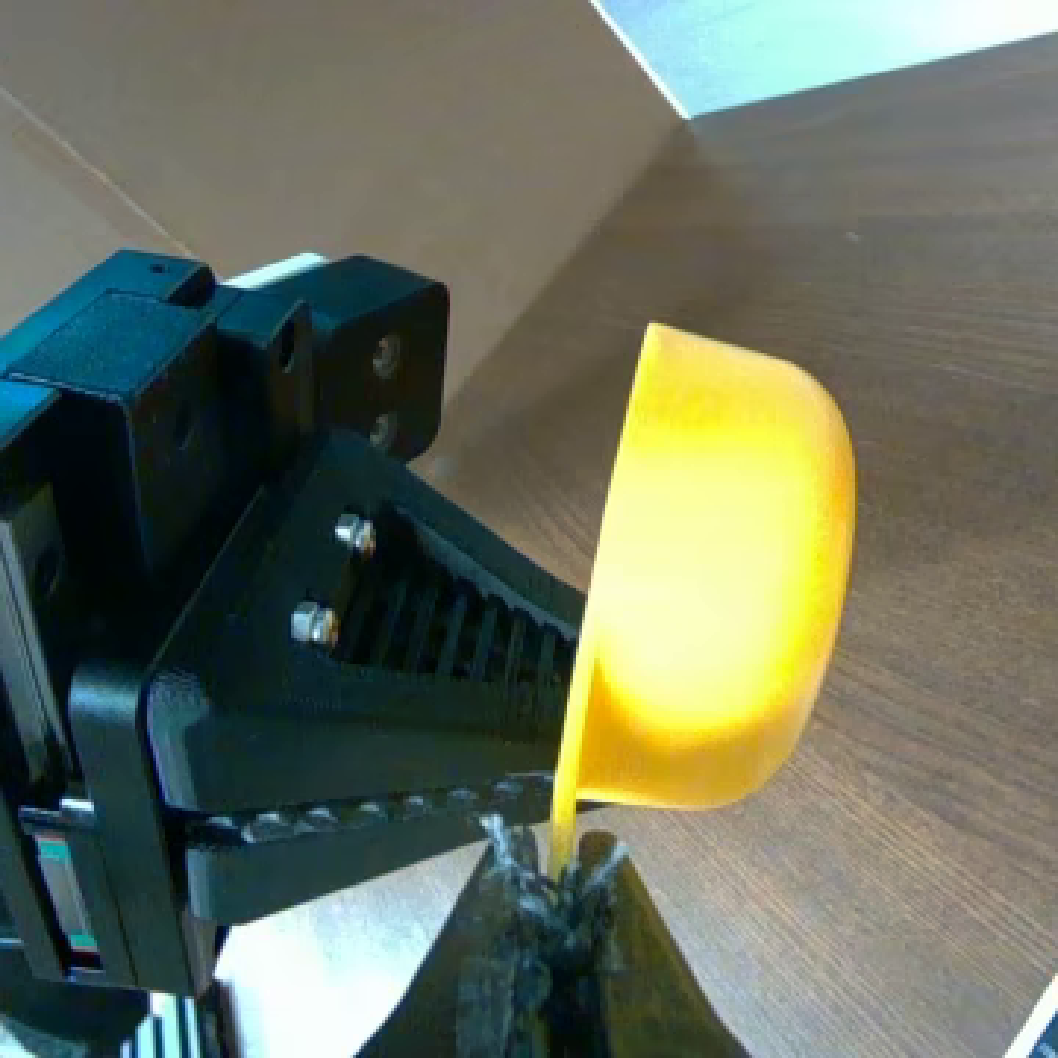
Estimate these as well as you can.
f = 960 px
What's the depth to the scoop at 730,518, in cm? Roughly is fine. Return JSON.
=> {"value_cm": 10}
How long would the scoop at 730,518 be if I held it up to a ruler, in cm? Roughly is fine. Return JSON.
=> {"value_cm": 5}
